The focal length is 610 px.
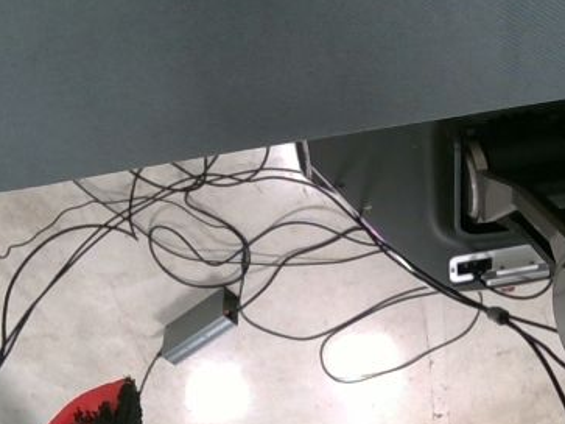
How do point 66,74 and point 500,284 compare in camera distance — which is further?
point 500,284

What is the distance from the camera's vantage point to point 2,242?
133.0 centimetres

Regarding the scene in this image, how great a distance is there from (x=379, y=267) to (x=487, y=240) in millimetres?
475

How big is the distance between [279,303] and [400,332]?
13.34 inches

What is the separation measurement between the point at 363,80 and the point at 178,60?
0.205ft

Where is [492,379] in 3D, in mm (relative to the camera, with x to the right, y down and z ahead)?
(603, 479, 1676)

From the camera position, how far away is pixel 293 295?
1457mm

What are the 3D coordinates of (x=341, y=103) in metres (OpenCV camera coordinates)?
(0.021, -0.038, 0.216)

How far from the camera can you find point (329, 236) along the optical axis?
1358mm

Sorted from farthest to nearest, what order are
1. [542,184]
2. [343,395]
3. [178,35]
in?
[343,395]
[542,184]
[178,35]

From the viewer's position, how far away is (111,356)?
155.8cm

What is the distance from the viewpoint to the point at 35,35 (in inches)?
7.81

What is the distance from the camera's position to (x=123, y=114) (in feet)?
0.705

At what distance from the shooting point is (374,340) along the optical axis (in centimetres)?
156.2

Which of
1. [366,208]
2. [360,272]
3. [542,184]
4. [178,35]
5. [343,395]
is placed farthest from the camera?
[343,395]

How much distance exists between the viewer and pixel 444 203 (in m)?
0.926

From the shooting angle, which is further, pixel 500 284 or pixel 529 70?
pixel 500 284

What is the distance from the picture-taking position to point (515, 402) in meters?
1.746

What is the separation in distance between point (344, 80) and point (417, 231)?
777 millimetres

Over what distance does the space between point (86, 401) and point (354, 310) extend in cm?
144.8

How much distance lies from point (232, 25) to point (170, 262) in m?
1.221

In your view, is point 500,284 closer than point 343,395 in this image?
Yes

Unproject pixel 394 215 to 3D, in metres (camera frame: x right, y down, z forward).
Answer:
(0.176, 0.007, 0.945)
